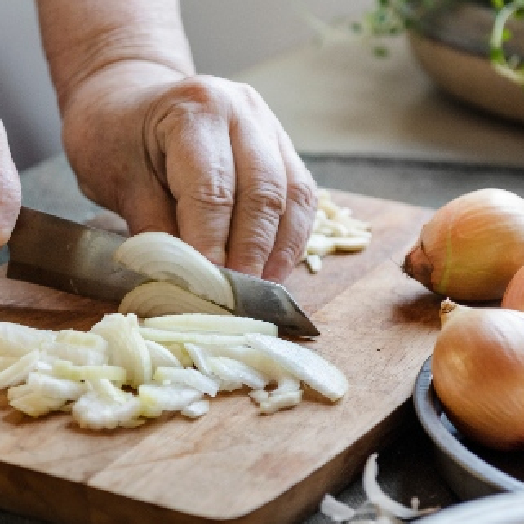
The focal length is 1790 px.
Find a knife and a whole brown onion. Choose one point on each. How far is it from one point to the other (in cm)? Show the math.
Knife: at (111, 283), depth ≈ 99.3 cm
Whole brown onion: at (479, 245), depth ≈ 96.0 cm
Gap in the image plane ≈ 20.0 cm
Depth gap = 99.3 − 96.0 = 3.3 cm
Straight-line distance = √(gap in the image plane² + depth gap²) = √(20.0² + 3.3²) = 20.3 cm
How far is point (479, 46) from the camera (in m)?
1.258
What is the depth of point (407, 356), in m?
0.934
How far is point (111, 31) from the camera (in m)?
1.132
